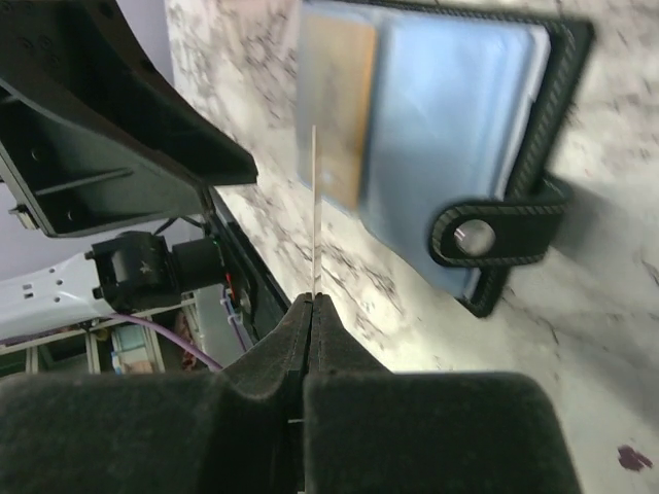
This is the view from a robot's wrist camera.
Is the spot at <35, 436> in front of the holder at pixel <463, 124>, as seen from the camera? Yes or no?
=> Yes.
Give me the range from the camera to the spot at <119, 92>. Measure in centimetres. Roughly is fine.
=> It's 20 cm away.
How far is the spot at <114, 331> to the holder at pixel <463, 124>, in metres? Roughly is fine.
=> The distance is about 3.06 m.
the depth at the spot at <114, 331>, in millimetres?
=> 2721 mm.
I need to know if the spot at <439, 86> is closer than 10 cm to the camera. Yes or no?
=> No.
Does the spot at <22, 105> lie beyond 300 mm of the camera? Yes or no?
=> No.
